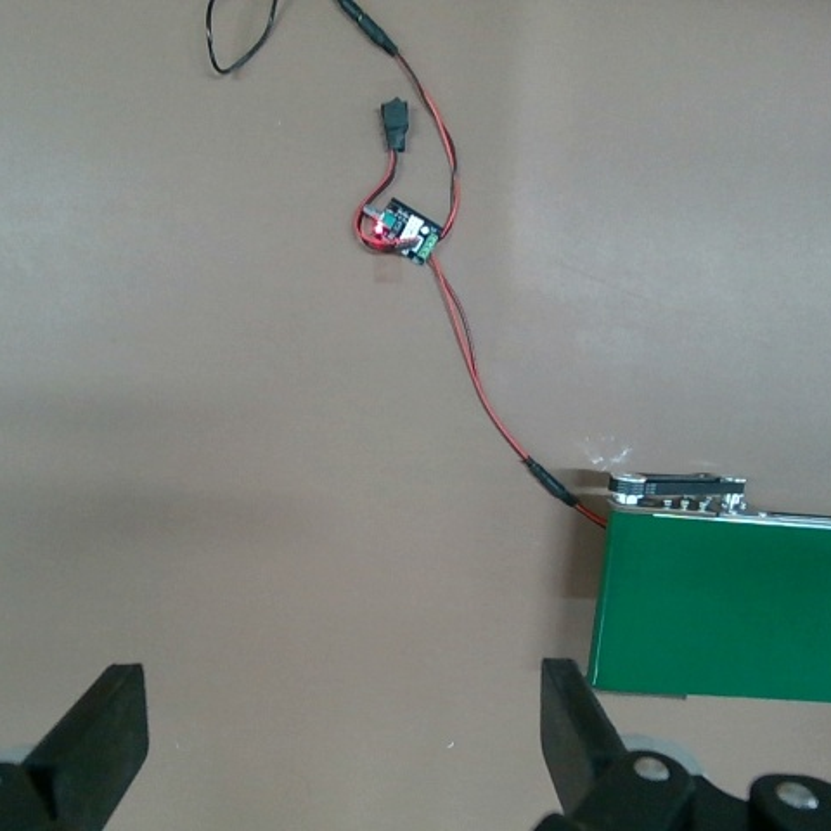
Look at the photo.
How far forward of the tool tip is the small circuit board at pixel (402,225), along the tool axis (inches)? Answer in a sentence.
Moving straight along its axis, the tool tip reaches the level of the small circuit board at pixel (402,225) after 15.5 in.
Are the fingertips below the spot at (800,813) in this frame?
No.
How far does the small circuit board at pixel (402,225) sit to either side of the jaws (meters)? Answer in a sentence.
Measured sideways from the fingers, the position of the small circuit board at pixel (402,225) is 0.020 m to the right.
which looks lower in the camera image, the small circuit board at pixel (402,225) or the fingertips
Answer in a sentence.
In the camera image, the fingertips appear lower than the small circuit board at pixel (402,225).
